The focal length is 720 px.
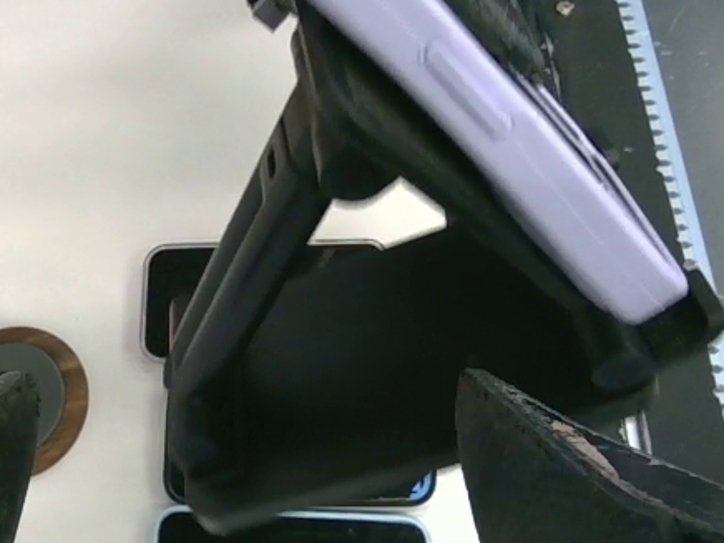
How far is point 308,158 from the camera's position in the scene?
0.423 ft

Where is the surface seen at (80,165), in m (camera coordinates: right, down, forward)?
(-0.190, -0.072, 0.464)

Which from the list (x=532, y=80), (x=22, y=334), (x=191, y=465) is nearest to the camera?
(x=532, y=80)

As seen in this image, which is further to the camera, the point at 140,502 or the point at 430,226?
the point at 430,226

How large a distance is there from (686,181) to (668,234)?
0.127 feet

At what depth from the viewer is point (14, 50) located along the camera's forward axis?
0.494m

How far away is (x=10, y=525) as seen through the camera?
4.75 inches

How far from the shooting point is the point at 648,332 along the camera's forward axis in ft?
0.470

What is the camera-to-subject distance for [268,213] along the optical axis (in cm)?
14.0

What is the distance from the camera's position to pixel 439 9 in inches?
4.20

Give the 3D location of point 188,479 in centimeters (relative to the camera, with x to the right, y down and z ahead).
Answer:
(-4.4, 5.3, 17.6)

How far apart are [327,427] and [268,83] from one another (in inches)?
14.10

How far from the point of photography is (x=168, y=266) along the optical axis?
433 millimetres

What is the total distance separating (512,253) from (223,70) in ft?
1.344

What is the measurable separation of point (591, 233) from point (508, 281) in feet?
0.181

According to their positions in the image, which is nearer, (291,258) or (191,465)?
(291,258)

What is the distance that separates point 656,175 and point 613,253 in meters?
0.380

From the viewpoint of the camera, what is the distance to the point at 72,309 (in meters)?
0.429

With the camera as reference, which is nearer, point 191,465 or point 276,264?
point 276,264

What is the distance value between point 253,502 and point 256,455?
0.011 metres

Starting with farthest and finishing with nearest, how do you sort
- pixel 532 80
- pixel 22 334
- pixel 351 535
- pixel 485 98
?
pixel 22 334 → pixel 351 535 → pixel 532 80 → pixel 485 98

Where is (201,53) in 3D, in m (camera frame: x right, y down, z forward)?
(-0.113, -0.152, 0.497)

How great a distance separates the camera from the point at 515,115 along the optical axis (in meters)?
0.113
